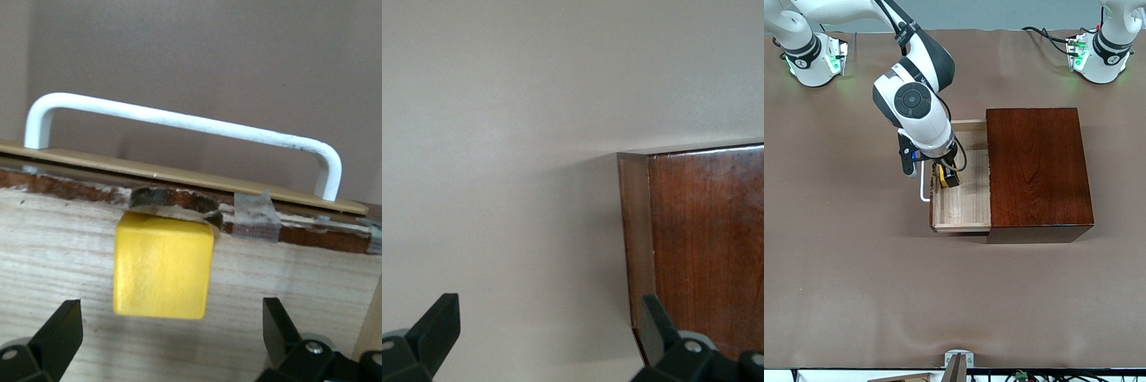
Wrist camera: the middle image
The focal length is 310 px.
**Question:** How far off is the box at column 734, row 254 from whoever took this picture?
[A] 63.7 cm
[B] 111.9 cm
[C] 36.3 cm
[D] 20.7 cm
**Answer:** C

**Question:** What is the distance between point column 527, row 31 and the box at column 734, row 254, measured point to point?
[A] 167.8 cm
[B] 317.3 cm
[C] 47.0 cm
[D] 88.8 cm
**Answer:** C

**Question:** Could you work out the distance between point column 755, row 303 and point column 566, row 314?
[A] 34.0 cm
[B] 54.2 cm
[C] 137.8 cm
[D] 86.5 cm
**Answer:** A

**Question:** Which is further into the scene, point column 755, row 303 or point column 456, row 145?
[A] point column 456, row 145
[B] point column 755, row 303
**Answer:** A

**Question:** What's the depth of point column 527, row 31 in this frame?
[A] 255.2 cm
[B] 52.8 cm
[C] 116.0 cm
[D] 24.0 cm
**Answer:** B

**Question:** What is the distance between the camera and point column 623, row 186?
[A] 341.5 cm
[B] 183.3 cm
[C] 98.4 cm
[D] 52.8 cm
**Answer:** D

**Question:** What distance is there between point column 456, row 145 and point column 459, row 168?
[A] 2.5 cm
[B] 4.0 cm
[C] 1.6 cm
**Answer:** B

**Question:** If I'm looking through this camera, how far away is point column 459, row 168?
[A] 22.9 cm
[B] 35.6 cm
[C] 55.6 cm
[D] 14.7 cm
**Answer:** C

